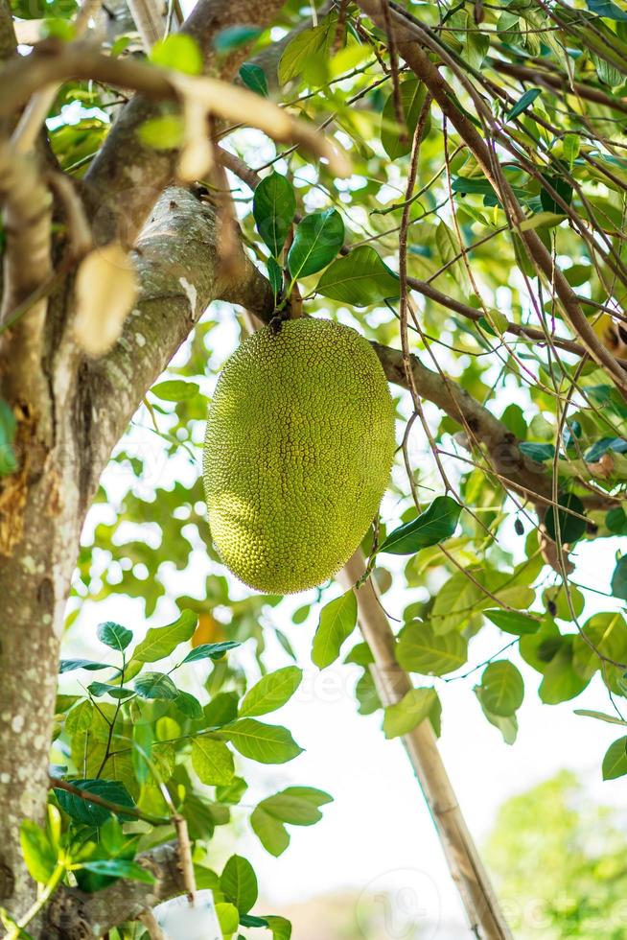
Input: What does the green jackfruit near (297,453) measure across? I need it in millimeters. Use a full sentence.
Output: The estimated width of the green jackfruit near (297,453) is 231 millimeters.
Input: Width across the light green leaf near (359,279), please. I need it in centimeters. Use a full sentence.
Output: The real-world width of the light green leaf near (359,279) is close to 7.8 centimeters.
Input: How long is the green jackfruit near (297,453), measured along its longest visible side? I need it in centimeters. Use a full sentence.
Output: End to end, the green jackfruit near (297,453) spans about 34.1 centimeters.
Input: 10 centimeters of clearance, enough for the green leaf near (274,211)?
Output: yes
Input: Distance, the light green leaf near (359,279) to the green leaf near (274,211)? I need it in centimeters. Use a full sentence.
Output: The light green leaf near (359,279) and the green leaf near (274,211) sit about 14.6 centimeters from each other.
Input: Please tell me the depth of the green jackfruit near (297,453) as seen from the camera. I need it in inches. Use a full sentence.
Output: In camera coordinates, the green jackfruit near (297,453) has a depth of 64.9 inches.
